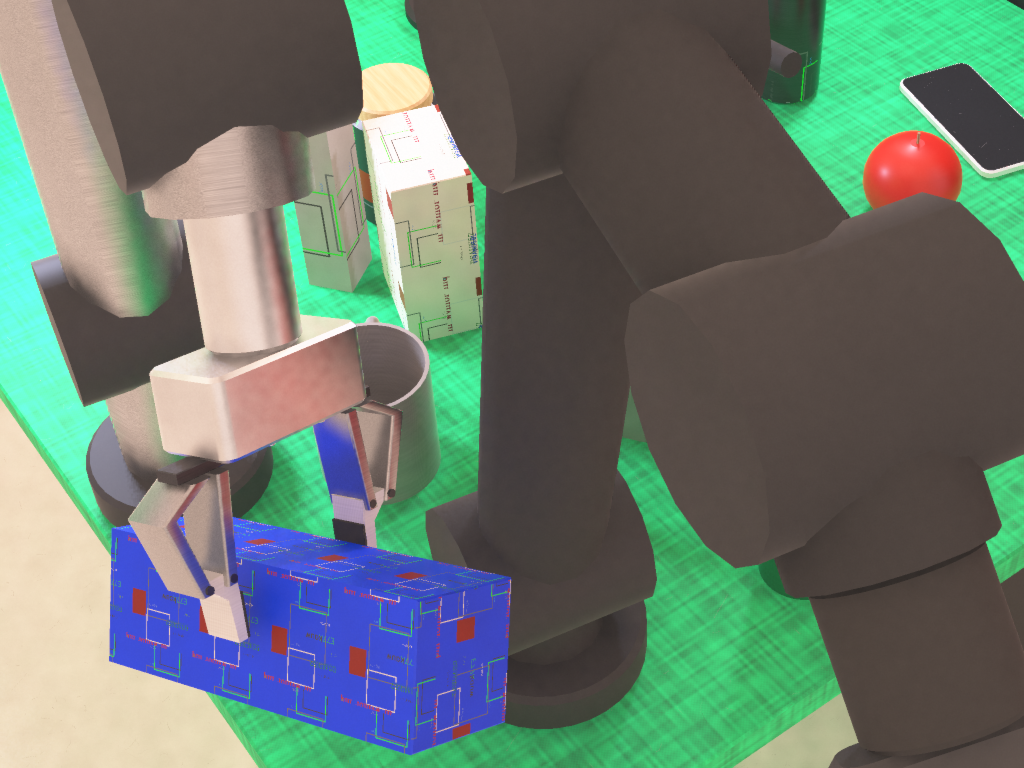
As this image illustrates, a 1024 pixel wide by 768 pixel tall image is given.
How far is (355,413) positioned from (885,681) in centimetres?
34.6

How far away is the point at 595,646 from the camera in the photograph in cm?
110.6

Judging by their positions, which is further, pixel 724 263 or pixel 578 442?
pixel 578 442

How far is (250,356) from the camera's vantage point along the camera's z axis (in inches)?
31.10

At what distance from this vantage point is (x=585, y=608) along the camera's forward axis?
41.20 inches

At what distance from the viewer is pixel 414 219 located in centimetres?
127.5

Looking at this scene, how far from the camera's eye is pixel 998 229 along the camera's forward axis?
4.675 feet

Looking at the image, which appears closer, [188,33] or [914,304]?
[914,304]

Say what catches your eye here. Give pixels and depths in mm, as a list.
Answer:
- box [334,214]: 1352 mm

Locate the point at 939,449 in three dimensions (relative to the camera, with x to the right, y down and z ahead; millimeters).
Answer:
(147, 23, 581)

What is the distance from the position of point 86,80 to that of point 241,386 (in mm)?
152

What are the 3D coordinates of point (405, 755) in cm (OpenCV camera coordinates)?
(-6.9, 24.1, 109.6)

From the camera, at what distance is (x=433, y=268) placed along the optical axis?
1.31m

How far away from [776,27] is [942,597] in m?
1.00

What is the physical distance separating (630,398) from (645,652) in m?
0.20

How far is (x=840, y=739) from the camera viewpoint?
7.147ft

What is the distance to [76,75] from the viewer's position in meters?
0.78

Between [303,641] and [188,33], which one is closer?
[188,33]
